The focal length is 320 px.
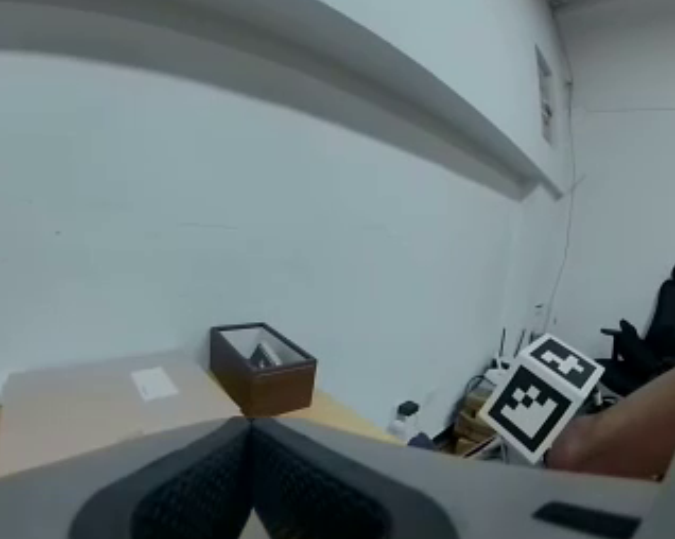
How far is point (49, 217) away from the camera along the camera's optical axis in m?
0.36

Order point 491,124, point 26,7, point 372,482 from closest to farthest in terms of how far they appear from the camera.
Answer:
point 372,482
point 26,7
point 491,124

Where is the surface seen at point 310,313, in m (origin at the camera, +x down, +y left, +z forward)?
(0.108, 0.063, 0.790)

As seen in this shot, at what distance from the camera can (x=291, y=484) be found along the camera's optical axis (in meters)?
0.08

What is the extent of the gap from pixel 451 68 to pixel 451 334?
1.02m

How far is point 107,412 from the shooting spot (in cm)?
32.6

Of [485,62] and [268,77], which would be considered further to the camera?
[485,62]

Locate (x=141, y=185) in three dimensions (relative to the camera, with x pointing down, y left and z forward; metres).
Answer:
(-0.145, 0.323, 0.459)

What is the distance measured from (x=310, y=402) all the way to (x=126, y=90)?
2.090 ft

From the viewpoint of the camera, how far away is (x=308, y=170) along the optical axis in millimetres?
709

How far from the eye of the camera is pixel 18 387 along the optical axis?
0.30 metres

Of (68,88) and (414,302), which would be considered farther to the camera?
(414,302)

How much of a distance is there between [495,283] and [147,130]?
1.73 metres

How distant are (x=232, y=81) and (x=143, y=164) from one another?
243 millimetres

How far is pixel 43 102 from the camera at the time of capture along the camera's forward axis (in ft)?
1.05

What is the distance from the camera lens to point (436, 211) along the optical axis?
3.706ft

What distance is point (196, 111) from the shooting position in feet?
1.65

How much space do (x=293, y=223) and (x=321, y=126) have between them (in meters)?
0.24

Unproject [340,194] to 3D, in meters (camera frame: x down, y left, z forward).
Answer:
(-0.185, -0.011, 0.792)

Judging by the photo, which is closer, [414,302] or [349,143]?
[349,143]

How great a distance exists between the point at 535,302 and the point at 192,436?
2770 mm

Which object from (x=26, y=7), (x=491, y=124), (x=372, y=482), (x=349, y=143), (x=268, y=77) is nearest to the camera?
(x=372, y=482)

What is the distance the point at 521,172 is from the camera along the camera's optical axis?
1.68 meters
